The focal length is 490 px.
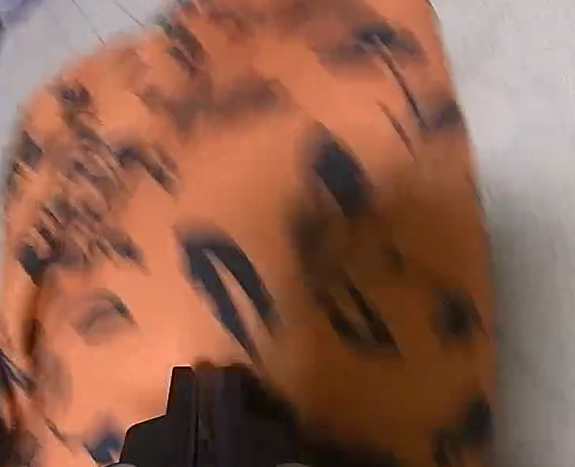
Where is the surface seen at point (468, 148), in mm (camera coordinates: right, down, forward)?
(54, -25, 136)

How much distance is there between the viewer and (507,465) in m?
0.107

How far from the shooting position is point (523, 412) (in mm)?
110

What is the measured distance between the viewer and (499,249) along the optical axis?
5.02 inches

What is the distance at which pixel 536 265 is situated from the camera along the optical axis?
12.0 cm

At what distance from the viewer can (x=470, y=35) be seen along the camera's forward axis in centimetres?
15.3

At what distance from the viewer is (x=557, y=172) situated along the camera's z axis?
12.3 cm

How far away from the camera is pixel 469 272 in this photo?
4.76 inches

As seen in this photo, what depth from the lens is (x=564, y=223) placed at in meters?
0.118

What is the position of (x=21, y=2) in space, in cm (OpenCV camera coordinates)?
(-34.6, -32.1, 53.9)

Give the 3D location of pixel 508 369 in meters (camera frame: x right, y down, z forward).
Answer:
(0.059, 0.034, 0.116)

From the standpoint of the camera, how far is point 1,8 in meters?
0.557
